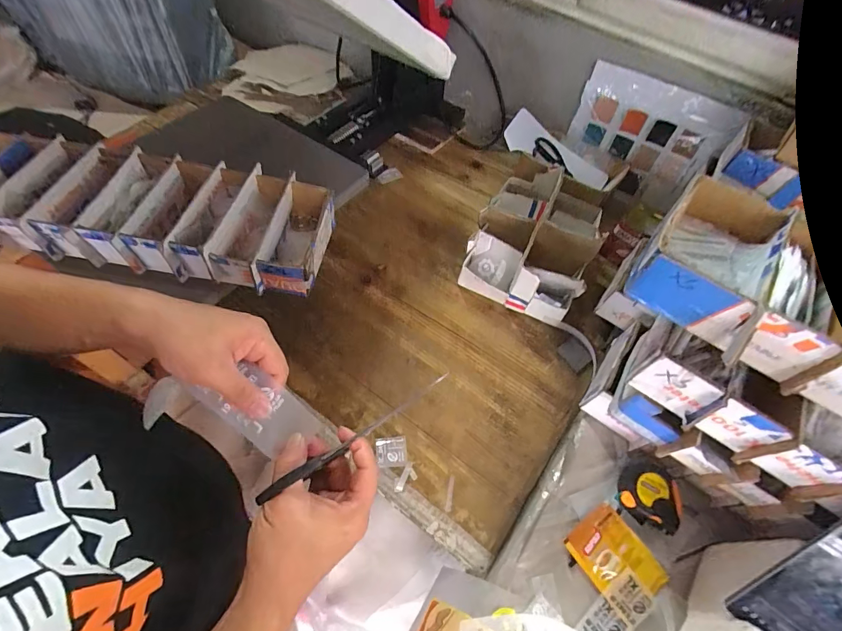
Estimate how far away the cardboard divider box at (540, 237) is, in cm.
78.1
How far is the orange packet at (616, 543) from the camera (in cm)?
51.3
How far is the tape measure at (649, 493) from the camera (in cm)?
54.5
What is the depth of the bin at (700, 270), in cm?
43.3
